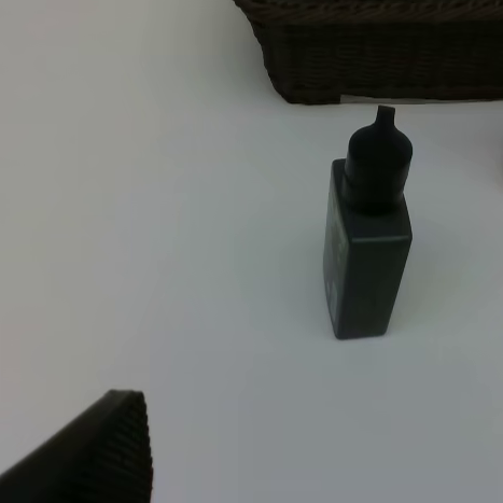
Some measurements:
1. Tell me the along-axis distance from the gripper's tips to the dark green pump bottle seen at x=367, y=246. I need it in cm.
20.2 cm
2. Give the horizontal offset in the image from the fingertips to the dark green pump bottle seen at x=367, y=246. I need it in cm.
right by 1.8 cm
